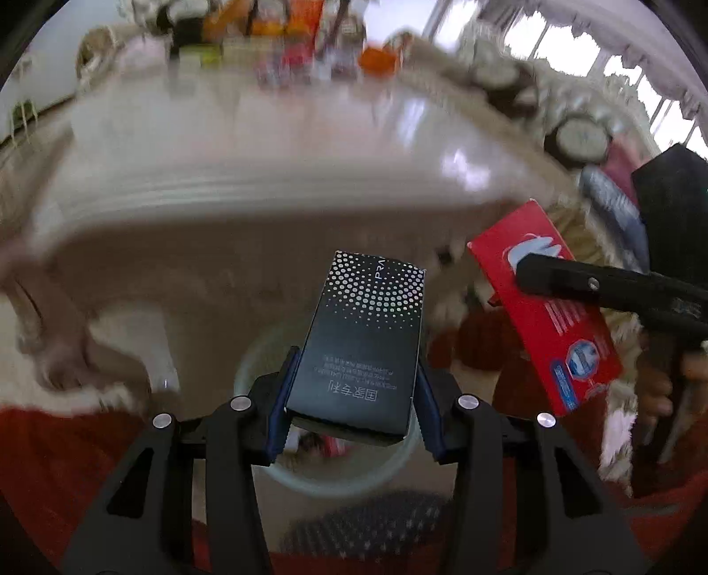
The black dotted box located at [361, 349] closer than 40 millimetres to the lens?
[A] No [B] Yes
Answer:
A
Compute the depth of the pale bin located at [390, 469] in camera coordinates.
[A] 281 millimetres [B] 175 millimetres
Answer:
A
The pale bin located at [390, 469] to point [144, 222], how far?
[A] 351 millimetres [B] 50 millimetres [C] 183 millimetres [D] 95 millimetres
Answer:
A
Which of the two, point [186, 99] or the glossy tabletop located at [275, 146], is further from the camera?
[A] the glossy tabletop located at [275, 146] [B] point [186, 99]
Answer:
B
